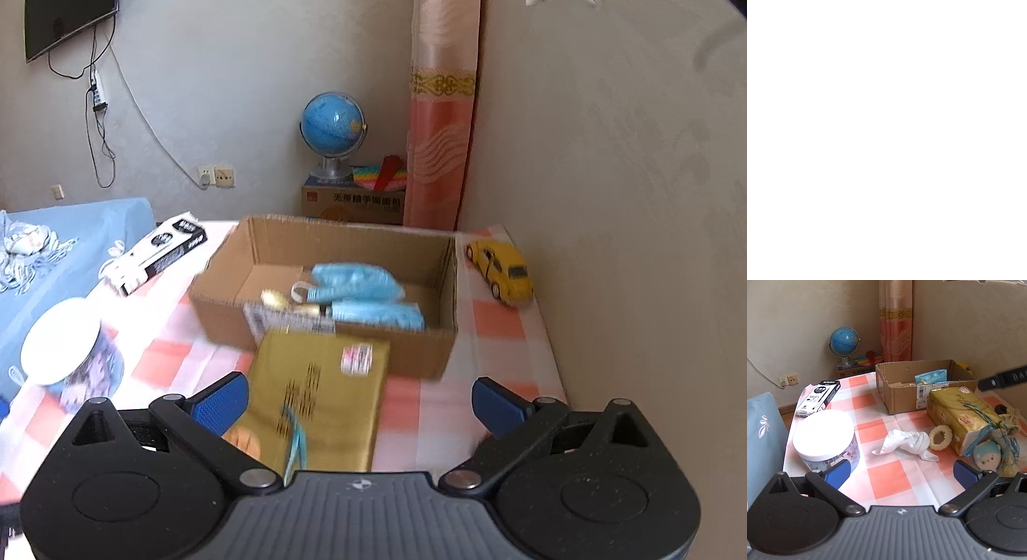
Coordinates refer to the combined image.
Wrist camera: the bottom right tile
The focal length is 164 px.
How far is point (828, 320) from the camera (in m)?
0.946
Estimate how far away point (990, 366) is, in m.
0.449
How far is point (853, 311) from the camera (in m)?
0.978
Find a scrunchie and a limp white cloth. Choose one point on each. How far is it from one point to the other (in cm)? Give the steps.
Scrunchie: at (940, 438), depth ≈ 28.6 cm
Limp white cloth: at (907, 442), depth ≈ 26.1 cm
Offset in the image plane ≈ 6.1 cm
Depth offset = 28.6 − 26.1 = 2.5 cm
Total distance = √(offset in the image plane² + depth offset²) = √(6.1² + 2.5²) = 6.6 cm
